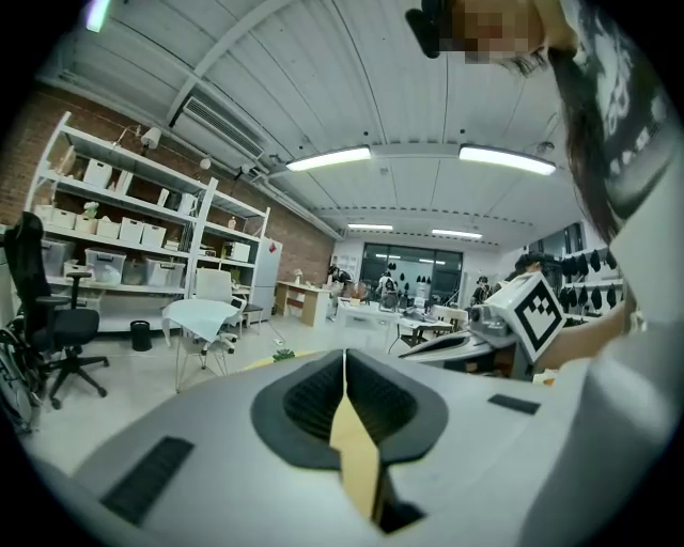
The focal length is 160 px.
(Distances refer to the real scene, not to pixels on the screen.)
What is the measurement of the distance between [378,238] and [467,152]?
356.7 centimetres

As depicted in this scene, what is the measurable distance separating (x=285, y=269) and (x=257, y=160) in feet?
8.057

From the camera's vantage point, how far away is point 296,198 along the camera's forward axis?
380.3cm

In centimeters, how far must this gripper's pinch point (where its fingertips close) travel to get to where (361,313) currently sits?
148.9

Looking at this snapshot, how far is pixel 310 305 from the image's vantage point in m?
3.101

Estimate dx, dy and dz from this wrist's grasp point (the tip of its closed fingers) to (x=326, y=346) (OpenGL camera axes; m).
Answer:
(-0.252, -1.063, -2.150)

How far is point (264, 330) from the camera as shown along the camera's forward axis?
2.368 meters

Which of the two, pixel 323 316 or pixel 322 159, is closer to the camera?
pixel 322 159

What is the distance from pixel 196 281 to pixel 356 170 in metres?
2.855

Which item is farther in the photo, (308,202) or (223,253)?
(308,202)

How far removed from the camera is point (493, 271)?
3.765 m

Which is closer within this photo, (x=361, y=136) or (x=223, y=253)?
(x=361, y=136)

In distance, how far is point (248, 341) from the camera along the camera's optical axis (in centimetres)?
188.8

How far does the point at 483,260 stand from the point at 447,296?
1.560m

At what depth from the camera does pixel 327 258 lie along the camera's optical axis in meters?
5.533

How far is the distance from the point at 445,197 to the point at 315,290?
3.052m

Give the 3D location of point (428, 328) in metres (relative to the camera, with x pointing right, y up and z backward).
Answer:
(1.008, -0.676, -1.729)

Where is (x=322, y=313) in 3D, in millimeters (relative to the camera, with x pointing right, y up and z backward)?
(-421, -852, -3197)

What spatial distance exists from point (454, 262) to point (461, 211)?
70.10 inches

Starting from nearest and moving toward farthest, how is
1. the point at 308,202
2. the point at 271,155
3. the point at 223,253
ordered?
the point at 271,155
the point at 223,253
the point at 308,202

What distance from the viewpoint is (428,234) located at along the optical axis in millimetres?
4282

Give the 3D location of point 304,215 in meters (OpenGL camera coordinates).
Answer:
(-0.961, 1.398, -3.808)

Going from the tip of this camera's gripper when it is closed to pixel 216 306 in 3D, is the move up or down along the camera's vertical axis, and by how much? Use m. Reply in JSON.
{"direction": "down", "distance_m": 0.221}

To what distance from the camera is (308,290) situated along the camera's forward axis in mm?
3131

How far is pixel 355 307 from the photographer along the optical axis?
1658mm

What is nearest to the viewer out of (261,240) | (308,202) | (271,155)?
(271,155)

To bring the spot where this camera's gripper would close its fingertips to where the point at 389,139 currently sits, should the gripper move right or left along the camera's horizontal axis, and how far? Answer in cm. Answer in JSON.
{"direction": "right", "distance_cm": 58.1}
